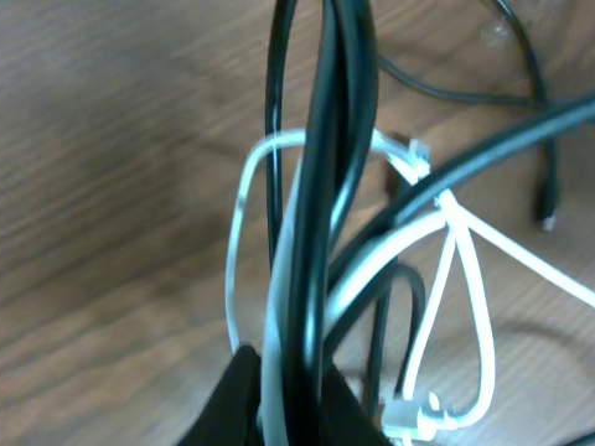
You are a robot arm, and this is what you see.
The spot at pixel 86,40 is farther from the camera than the spot at pixel 288,345 by 12.9 cm.
The z-distance from the camera to the spot at pixel 474,331 is 20.4 cm.
Measured from the camera, the spot at pixel 241,352 is 8.4 cm away.
The camera depth at the spot at pixel 506,119 is 22.8 cm.
The distance of the spot at pixel 241,352 from the spot at pixel 220,112 is about 14.4 cm.
From where the picture was taken, the spot at pixel 6,166 is about 17.7 cm away.
Seen from the camera, the spot at pixel 220,112 lies at a depth of 20.0 cm.
